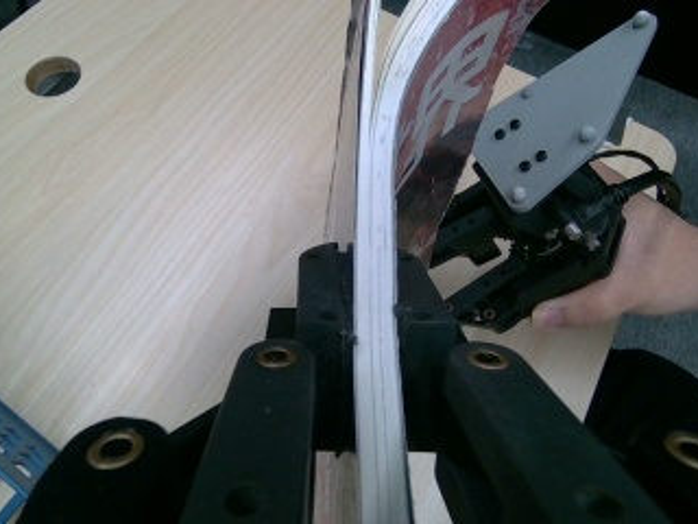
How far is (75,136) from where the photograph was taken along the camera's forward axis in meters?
0.390

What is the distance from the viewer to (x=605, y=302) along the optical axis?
9.79 inches

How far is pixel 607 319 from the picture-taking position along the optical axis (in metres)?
0.255

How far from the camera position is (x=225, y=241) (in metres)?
0.361

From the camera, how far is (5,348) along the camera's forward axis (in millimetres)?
312

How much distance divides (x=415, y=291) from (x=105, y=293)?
310mm

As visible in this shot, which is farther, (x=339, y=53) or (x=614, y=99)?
(x=339, y=53)

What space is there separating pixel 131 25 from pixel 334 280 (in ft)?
1.562

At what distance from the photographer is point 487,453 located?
0.062 m

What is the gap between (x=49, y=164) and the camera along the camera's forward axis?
1.234 ft

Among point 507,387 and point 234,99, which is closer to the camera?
point 507,387

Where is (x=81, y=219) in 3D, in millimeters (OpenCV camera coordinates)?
(-211, -34, 358)

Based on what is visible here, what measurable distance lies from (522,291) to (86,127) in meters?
0.373

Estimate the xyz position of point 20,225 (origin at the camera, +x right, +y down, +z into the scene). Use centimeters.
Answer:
(-25.7, -2.8, 35.1)

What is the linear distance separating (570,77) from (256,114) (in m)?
0.280

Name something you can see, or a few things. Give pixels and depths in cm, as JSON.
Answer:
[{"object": "white page block", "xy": [378, 164], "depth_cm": 8.9}]

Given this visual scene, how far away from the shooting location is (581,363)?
0.347 meters

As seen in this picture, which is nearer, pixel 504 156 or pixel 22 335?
pixel 504 156
